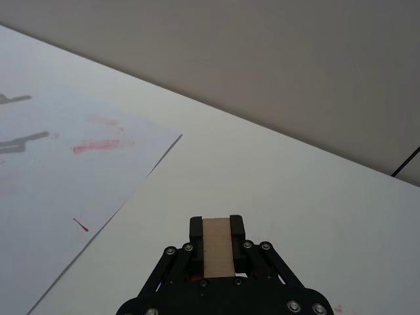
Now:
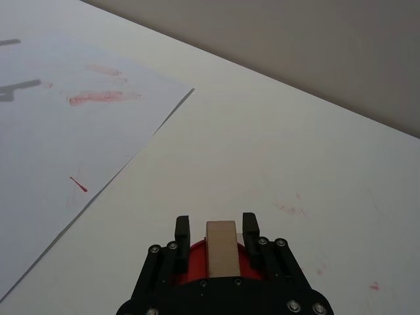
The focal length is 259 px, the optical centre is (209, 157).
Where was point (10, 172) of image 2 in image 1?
[21, 215]
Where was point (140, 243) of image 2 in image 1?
[134, 276]
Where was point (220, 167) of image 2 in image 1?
[204, 205]
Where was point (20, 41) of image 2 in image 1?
[30, 97]
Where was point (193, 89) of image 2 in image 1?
[182, 135]
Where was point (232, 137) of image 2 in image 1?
[215, 177]
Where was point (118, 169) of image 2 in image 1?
[115, 210]
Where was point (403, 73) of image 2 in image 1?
[360, 119]
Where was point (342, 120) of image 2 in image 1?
[313, 158]
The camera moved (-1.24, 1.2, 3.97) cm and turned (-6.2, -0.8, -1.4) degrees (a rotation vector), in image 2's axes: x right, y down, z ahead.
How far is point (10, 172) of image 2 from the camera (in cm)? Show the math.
Match in image 1: (21, 215)
Lens distortion: small
With the camera's turn undone = (21, 215) rotated by (6.2, 0.8, 1.4) degrees = (29, 181)
Parallax in x = 29 - 10 = 19 px
Pixels from centre = 29 - 209 = -180 px
Depth = (focal length · move right - pixels from centre · move ahead) / parallax = (259 · (-1.24) - (-180) · 3.97) / 19 = (-321.16 - (-714.6)) / 19 = 393.44 / 19 = 20.7 cm
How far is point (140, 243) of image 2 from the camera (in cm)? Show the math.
Match in image 1: (134, 276)
Lens distortion: small
With the camera's turn undone = (134, 276) rotated by (6.2, 0.8, 1.4) degrees = (139, 241)
Parallax in y = 241 - 243 = -2 px, too small to triangulate
Estimated depth ≈ 18.8 cm
